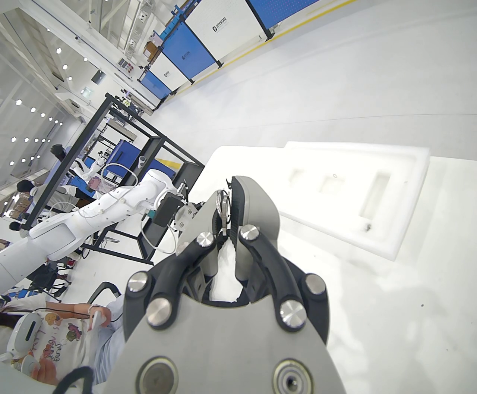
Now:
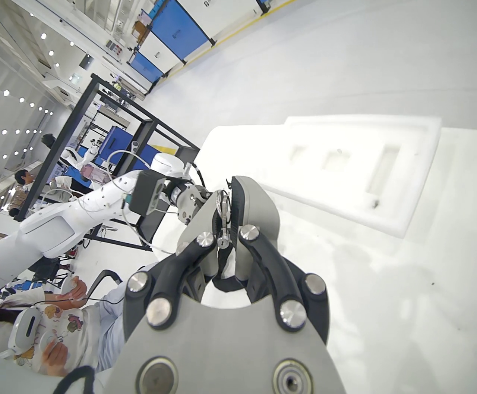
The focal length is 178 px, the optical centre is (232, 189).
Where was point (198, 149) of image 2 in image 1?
[203, 165]
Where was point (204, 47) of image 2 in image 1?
[211, 69]
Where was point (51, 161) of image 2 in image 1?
[61, 173]
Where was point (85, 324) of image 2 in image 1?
[83, 334]
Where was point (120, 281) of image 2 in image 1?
[119, 294]
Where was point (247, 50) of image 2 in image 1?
[252, 72]
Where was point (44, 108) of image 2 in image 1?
[54, 118]
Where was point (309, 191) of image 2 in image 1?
[307, 213]
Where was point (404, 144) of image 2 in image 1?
[395, 172]
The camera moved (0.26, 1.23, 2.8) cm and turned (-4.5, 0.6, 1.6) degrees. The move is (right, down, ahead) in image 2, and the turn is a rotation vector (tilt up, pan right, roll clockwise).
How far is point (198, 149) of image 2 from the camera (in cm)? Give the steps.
Match in image 1: (203, 165)
Lens distortion: small
Corrected for the turn = (203, 165) rotated by (4.5, -0.6, -1.6) degrees = (200, 151)
Shift in x = 200 - 198 = 2 px, too small to triangulate
Depth by eye ≈ 114.6 cm
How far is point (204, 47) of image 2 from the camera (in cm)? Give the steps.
Match in image 1: (211, 69)
Lens distortion: small
Corrected for the turn = (211, 69) rotated by (4.5, -0.6, -1.6) degrees = (204, 48)
Shift in y = 48 - 47 = 1 px, too small to triangulate
Depth by eye ≈ 328.6 cm
